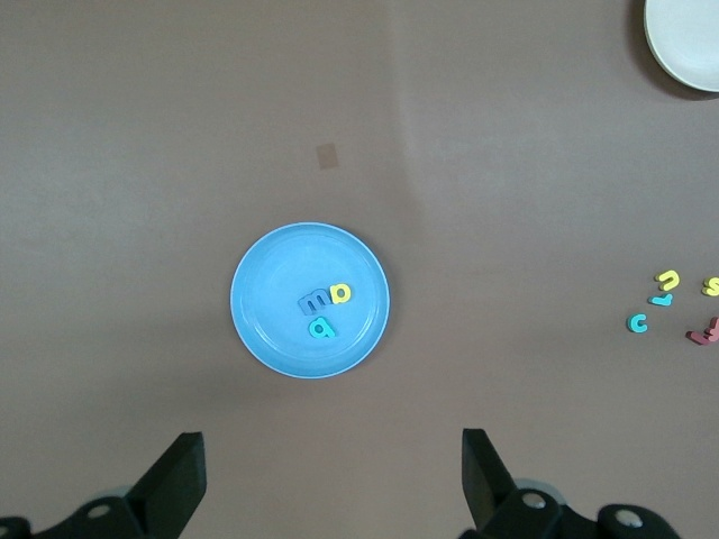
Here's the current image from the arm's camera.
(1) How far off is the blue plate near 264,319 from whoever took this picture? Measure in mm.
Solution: approximately 563 mm
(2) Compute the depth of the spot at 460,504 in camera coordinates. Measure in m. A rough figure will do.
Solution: approximately 0.60 m
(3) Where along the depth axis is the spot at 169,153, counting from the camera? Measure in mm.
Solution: approximately 545 mm
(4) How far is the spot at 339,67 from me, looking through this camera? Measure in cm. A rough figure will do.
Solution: approximately 54 cm
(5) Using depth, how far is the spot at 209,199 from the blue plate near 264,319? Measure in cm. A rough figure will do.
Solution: approximately 17 cm
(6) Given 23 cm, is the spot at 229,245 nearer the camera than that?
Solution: no
